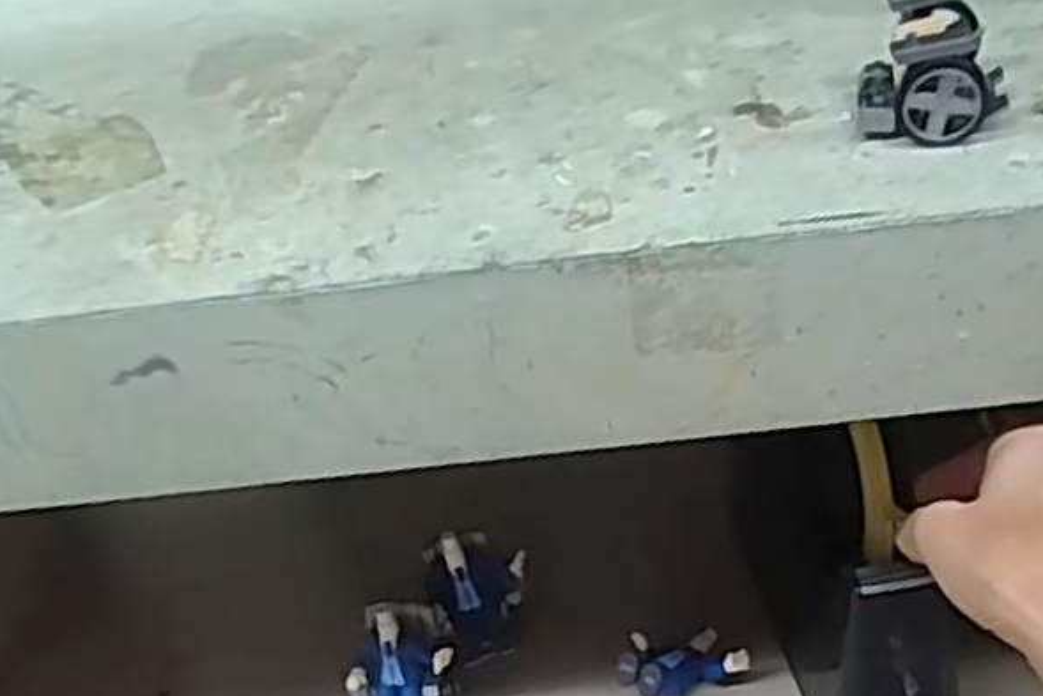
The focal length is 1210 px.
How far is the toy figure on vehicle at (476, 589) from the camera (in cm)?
58.4
